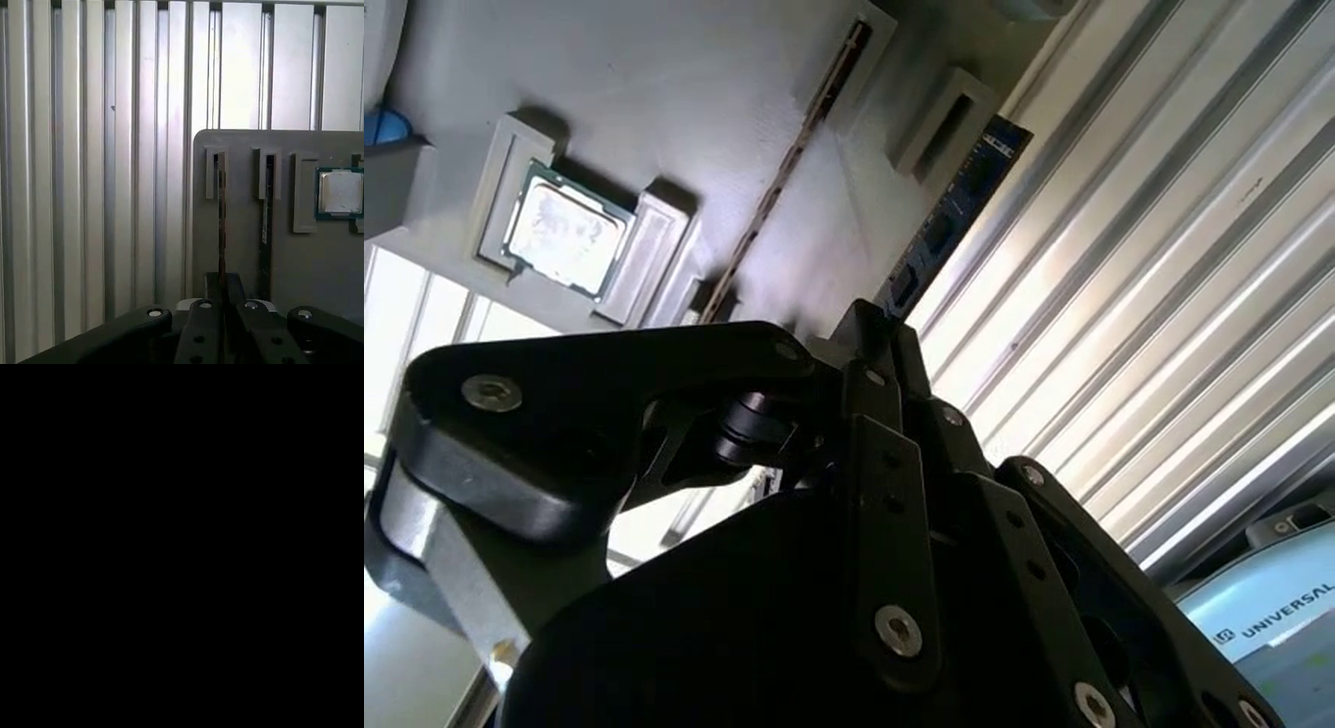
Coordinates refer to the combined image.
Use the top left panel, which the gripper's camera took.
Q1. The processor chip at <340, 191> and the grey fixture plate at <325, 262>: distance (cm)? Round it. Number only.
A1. 6

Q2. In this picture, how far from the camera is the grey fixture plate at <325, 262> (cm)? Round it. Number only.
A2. 23

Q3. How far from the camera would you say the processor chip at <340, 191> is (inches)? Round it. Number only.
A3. 8

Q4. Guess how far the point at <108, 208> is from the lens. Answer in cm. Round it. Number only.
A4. 24

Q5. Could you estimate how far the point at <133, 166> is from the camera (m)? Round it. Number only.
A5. 0.24

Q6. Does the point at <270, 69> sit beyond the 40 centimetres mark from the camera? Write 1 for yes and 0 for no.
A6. 0

